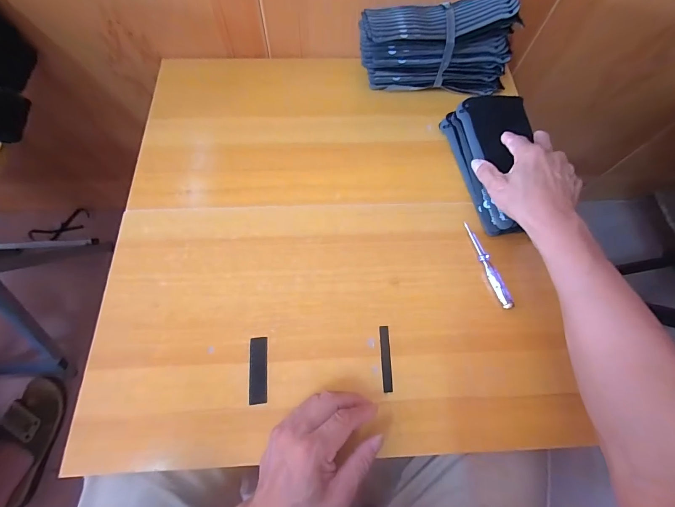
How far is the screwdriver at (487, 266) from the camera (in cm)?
39.7
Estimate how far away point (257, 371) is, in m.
0.34
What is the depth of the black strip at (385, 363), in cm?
35.7
